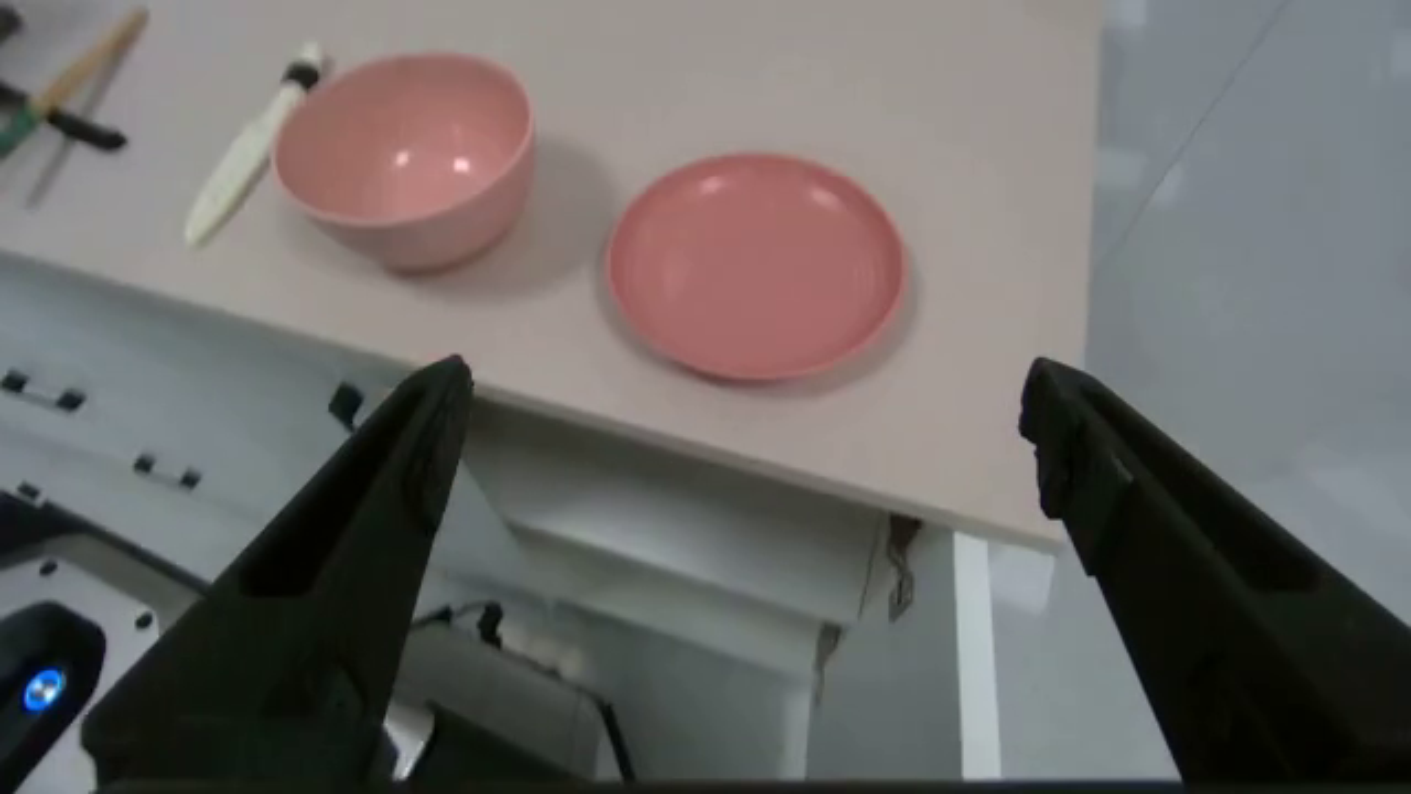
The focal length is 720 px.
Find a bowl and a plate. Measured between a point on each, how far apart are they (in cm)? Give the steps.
Bowl: pixel (406, 151), depth ≈ 45.9 cm
Plate: pixel (752, 263), depth ≈ 43.7 cm
Offset in the image plane ≈ 23.4 cm
Depth offset = 45.9 − 43.7 = 2.2 cm
Distance = √(offset in the image plane² + depth offset²) = √(23.4² + 2.2²) = 23.5 cm
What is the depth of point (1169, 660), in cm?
8.6
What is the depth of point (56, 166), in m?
0.52
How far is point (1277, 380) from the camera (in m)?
1.02
